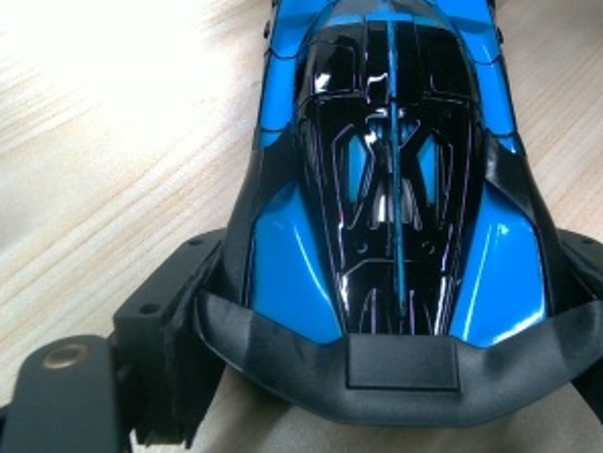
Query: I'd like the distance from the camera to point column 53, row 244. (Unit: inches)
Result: 4.7
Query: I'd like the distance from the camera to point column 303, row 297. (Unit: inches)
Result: 2.8
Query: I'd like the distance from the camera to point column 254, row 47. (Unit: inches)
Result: 6.1
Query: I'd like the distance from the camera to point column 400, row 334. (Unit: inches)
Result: 2.7
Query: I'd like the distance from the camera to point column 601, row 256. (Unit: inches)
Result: 2.8
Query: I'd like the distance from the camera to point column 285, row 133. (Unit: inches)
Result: 3.6
